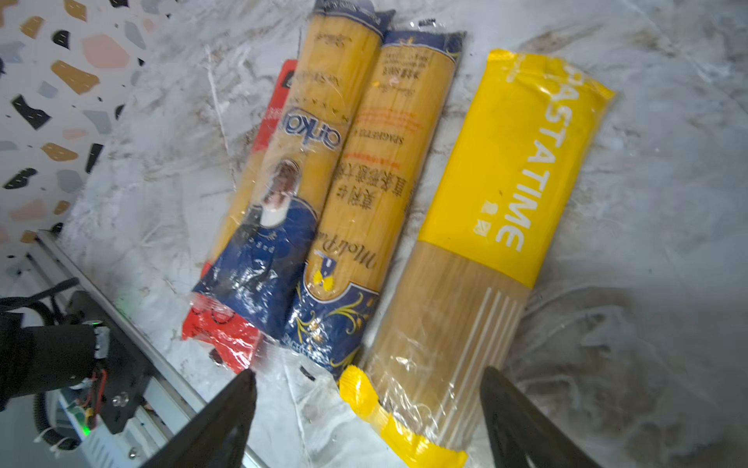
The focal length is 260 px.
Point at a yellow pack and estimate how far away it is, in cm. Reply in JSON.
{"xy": [536, 112], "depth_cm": 17.5}
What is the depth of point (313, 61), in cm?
23.1
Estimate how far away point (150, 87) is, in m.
0.437
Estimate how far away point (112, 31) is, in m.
0.467
